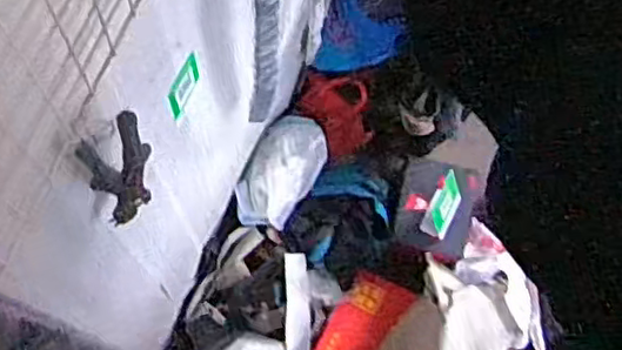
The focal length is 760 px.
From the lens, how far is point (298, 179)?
186.5cm

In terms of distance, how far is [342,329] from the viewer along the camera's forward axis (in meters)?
1.771

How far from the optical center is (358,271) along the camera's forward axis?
1810mm

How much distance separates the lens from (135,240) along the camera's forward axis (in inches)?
47.70

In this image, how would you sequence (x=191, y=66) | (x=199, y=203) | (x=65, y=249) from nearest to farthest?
(x=65, y=249) → (x=191, y=66) → (x=199, y=203)

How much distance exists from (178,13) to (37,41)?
16.67 inches

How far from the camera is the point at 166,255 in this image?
1.413 metres

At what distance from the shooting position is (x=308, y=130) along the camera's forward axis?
6.233ft

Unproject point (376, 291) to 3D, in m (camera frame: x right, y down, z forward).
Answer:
(0.153, 0.274, 1.793)

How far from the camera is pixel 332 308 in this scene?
70.53 inches

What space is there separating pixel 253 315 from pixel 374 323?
0.282 m

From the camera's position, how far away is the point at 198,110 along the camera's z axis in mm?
1274

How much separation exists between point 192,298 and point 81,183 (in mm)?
885

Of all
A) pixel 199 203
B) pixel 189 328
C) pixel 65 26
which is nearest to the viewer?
pixel 65 26

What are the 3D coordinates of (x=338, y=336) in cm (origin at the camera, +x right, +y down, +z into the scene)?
(6.3, 37.5, 176.8)

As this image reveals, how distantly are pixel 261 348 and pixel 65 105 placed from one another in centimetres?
117.4

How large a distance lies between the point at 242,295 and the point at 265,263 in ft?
0.306

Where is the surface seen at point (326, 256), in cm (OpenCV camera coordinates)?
(3.6, 19.5, 182.1)

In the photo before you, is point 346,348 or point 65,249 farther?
point 346,348

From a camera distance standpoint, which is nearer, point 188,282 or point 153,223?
point 153,223

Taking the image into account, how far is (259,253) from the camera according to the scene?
1.820 m

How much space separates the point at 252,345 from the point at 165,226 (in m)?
0.524

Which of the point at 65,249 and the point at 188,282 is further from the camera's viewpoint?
the point at 188,282
